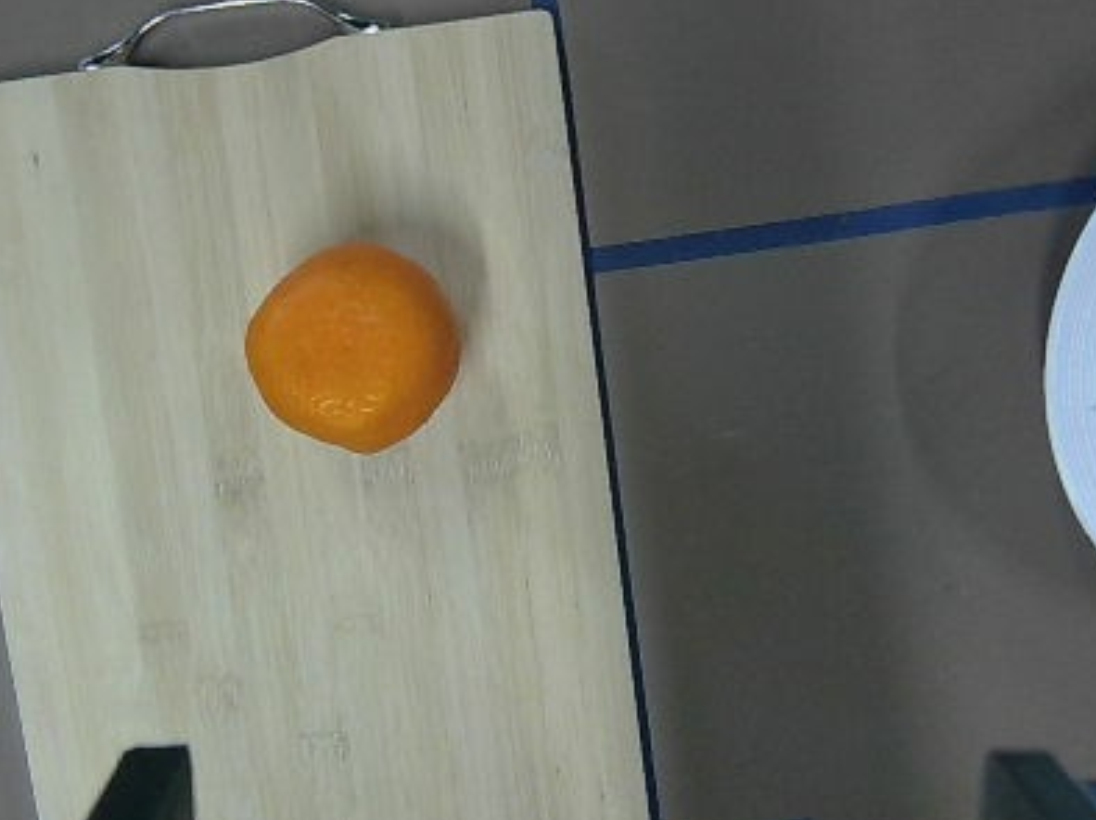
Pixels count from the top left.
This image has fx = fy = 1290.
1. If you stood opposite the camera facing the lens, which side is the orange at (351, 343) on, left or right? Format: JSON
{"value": "right"}
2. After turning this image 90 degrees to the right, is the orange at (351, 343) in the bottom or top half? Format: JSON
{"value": "top"}
